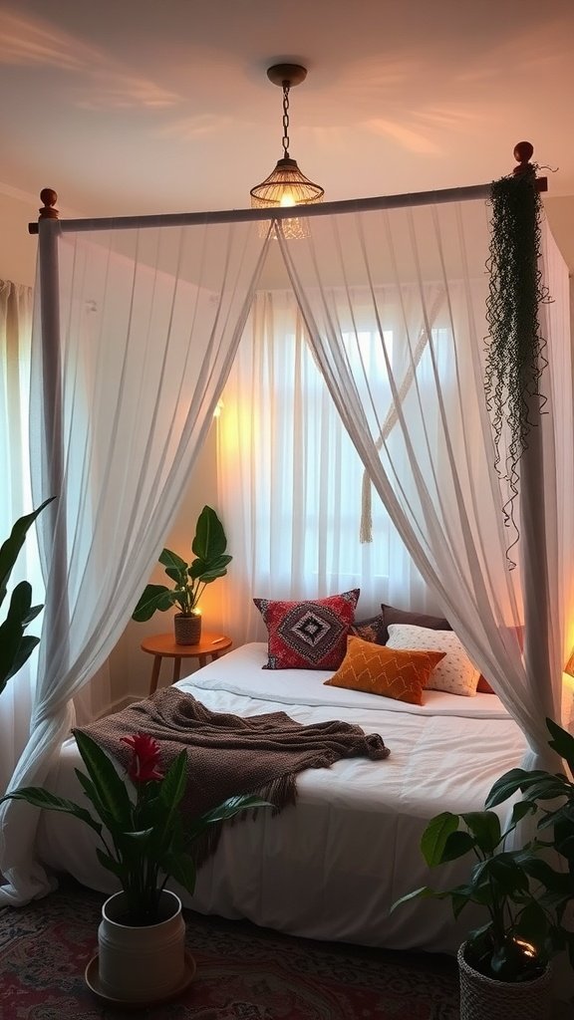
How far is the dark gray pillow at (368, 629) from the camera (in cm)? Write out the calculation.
Edge pixels: (349, 631), (387, 631)
Actual span ≈ 18.9 cm
Apparent span = 387 - 349 = 38 px
Focal length ≈ 850 px
Depth = focal length · actual span / apparent span = 850 · 18.9 / 38 = 422.8 cm
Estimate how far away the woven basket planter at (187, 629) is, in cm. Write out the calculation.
Edge pixels: (188, 614), (188, 646)
Actual span ≈ 17.7 cm
Apparent span = 646 - 614 = 32 px
Depth = focal length · actual span / apparent span = 850 · 17.7 / 32 = 470.2 cm
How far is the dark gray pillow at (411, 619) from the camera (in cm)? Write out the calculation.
Edge pixels: (380, 635), (449, 623)
Actual span ≈ 35.0 cm
Apparent span = √((449 - 380)² + (635 - 623)²) = 70 px
Depth = focal length · actual span / apparent span = 850 · 35.0 / 70 = 425.0 cm
